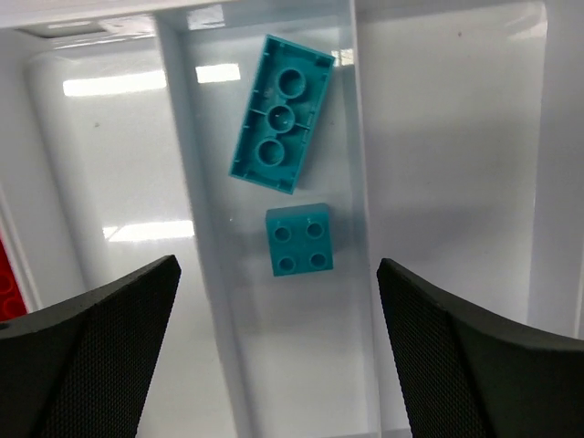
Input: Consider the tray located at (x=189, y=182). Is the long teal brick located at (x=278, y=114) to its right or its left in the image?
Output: Right
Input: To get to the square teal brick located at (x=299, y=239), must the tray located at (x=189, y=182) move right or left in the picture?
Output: Right
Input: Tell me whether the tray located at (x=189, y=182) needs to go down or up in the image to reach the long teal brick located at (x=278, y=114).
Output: Up
